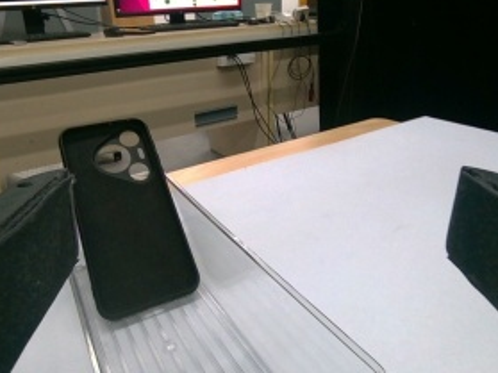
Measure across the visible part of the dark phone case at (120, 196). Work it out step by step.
Real size ~ 16.2 cm
Edges: (100, 124), (152, 306)
Apparent size = sqrt((152 - 100)**2 + (306 - 124)**2) = 189 px
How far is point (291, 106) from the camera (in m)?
1.936
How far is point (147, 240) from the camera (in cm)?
30.6
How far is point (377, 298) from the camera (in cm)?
28.7
